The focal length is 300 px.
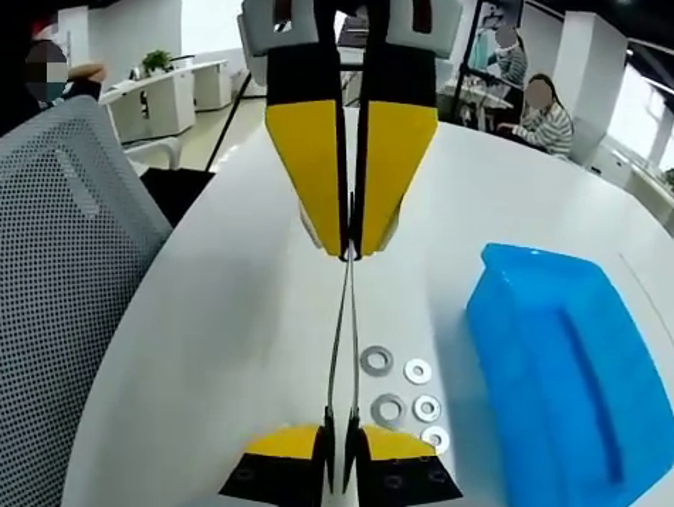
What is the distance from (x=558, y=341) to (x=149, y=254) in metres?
0.343

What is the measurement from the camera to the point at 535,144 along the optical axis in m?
1.617

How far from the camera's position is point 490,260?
16.1 centimetres

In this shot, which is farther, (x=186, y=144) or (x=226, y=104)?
(x=226, y=104)

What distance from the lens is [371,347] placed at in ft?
0.544

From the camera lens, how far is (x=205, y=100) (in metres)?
3.364

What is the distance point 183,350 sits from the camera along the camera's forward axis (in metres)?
0.154

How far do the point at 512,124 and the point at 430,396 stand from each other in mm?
2317

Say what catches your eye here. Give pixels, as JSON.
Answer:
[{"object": "tweezers", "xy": [338, 337]}, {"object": "mesh chair", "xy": [17, 330]}]

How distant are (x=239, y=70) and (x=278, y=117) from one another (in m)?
4.628

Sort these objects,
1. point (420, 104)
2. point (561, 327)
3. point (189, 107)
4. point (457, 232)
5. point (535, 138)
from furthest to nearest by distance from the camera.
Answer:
point (189, 107), point (535, 138), point (457, 232), point (561, 327), point (420, 104)

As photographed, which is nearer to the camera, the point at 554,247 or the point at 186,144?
the point at 554,247

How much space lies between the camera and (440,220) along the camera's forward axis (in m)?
0.284

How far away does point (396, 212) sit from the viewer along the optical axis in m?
0.086

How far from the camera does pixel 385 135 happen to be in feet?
0.261

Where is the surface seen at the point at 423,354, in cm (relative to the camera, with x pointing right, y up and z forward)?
(5.2, -5.9, 16.6)

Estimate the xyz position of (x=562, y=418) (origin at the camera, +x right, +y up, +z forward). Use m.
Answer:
(0.142, -0.097, 0.126)

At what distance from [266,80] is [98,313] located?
8.16 inches
